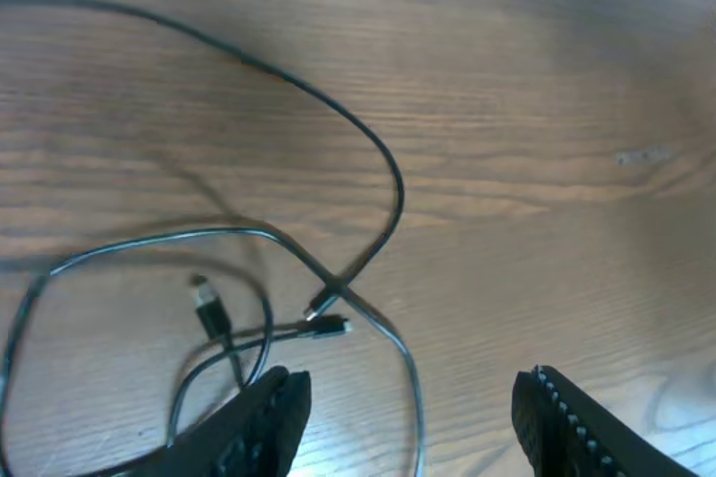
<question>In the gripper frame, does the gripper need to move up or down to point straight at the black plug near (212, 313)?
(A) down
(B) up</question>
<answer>(A)</answer>
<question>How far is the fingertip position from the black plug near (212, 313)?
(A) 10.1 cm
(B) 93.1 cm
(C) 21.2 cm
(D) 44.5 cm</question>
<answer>(C)</answer>
